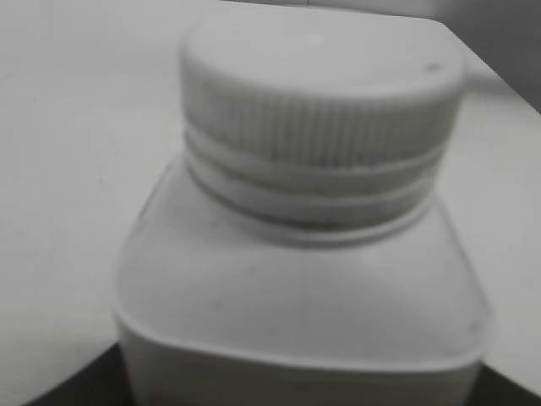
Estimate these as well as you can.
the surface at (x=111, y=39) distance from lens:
42.6 cm
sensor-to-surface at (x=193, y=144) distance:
27.5 cm
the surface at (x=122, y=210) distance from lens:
21.7 cm
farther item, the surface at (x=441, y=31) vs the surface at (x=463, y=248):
The surface at (x=441, y=31)
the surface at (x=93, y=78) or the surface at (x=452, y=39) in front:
The surface at (x=93, y=78)
